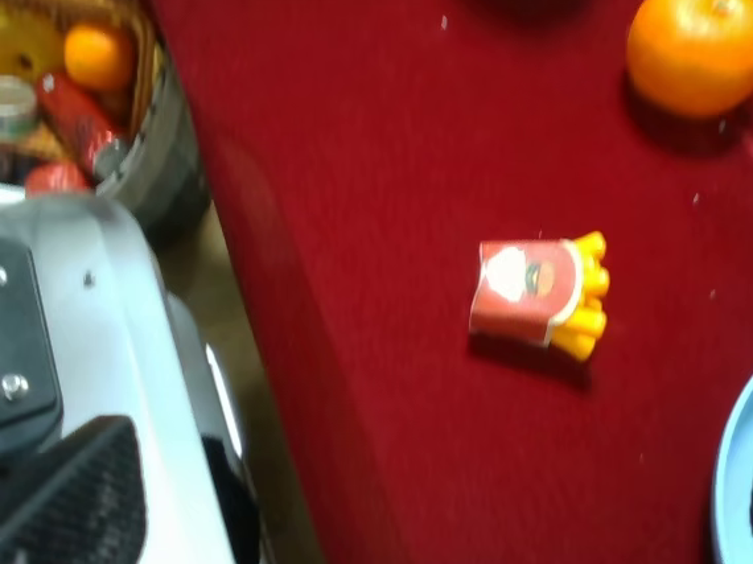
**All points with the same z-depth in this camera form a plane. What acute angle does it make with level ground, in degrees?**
25°

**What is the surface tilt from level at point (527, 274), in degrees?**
13°

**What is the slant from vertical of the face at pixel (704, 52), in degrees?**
54°

